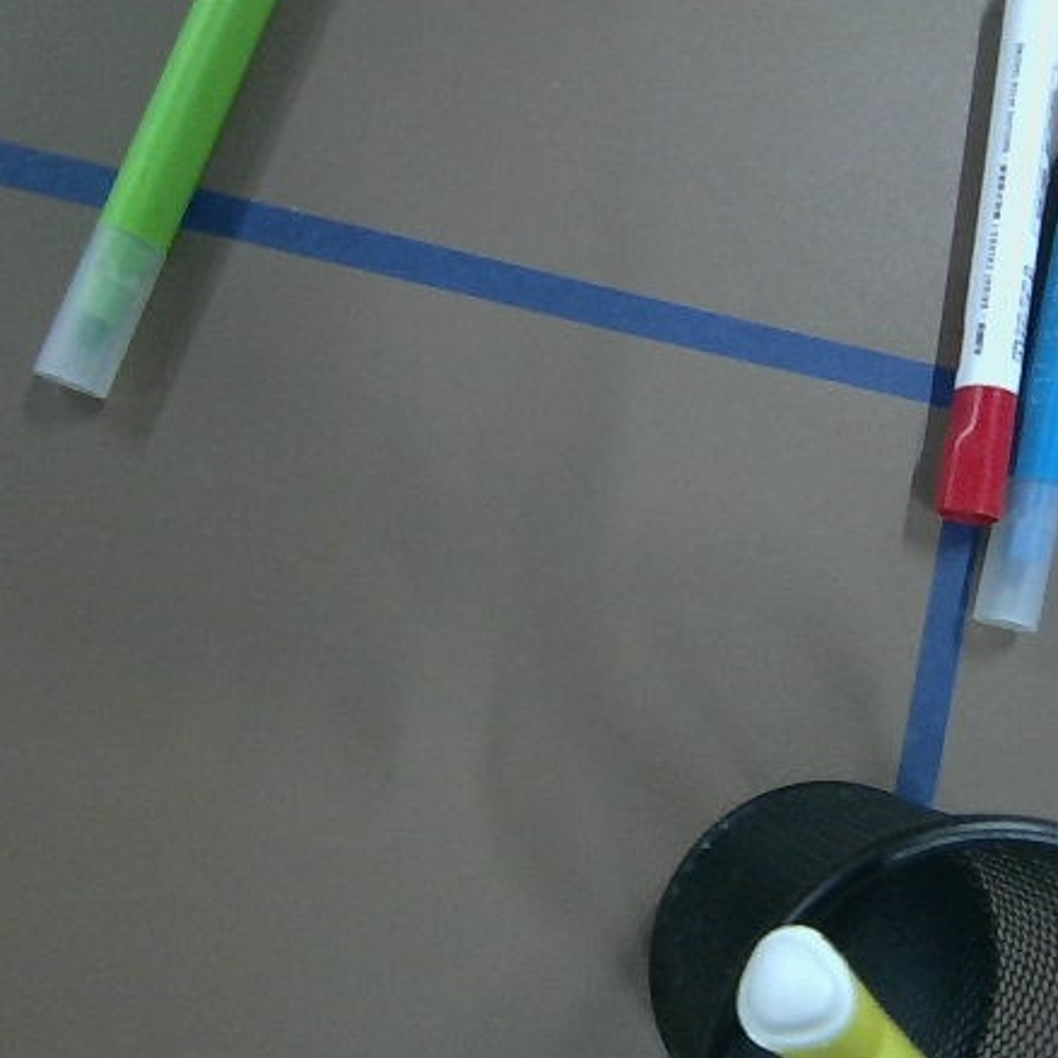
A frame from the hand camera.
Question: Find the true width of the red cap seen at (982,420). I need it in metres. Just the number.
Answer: 0.015

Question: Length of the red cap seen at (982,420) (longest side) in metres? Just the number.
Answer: 0.032

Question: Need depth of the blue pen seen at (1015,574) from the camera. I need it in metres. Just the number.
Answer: 0.267

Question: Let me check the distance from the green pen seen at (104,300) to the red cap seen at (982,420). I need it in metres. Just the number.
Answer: 0.201

